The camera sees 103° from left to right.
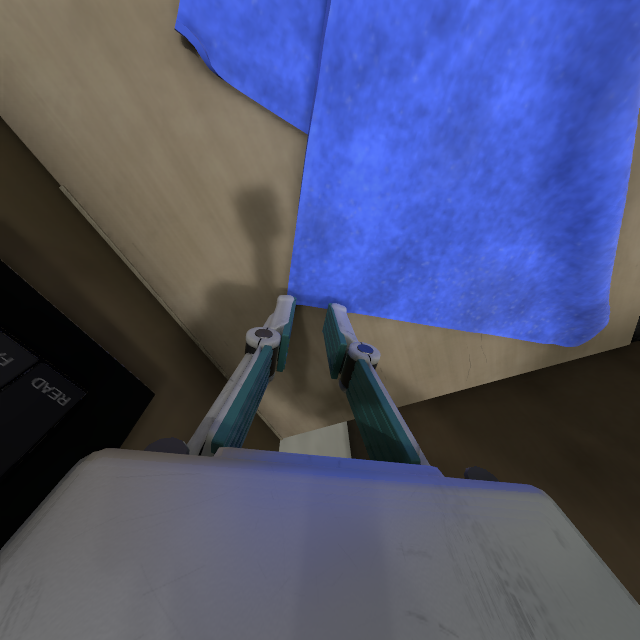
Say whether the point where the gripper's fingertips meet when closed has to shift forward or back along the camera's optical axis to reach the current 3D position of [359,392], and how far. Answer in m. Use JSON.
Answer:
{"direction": "back", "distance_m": 0.056}

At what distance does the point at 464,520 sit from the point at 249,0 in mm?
207

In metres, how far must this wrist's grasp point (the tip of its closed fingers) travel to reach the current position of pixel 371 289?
0.061

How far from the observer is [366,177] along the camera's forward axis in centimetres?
15.5

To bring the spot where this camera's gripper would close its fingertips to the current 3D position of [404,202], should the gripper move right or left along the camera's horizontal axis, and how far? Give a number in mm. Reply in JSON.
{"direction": "right", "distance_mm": 61}

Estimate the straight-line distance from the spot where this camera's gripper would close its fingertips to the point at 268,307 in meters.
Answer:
0.053

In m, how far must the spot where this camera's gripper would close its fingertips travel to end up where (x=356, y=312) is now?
0.054

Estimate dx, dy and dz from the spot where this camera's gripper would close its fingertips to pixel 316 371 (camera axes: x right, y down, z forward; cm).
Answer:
(0.3, 4.7, 7.7)

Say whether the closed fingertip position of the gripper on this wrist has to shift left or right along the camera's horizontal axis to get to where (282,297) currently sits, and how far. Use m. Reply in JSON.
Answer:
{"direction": "left", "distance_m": 0.019}

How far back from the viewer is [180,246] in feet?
0.591

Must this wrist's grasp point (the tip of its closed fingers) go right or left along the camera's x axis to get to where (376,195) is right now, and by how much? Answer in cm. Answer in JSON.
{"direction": "right", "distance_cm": 4.3}

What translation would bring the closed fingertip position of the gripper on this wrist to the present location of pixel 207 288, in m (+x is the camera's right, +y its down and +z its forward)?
(-0.082, -0.028, 0.026)

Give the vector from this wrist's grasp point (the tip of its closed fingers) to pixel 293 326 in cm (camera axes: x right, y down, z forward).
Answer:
(-1.6, 0.2, 4.7)

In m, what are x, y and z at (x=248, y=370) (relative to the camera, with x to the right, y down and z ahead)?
(-0.028, 0.020, 0.099)

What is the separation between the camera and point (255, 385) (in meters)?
0.095

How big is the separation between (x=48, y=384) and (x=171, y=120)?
148 mm

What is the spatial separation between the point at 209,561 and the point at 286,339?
99 millimetres

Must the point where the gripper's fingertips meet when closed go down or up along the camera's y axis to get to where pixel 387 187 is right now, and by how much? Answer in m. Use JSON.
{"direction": "up", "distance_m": 0.087}

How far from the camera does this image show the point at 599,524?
0.468 meters

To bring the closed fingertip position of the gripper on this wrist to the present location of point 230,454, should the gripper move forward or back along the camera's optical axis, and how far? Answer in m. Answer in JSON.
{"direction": "back", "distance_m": 0.118}
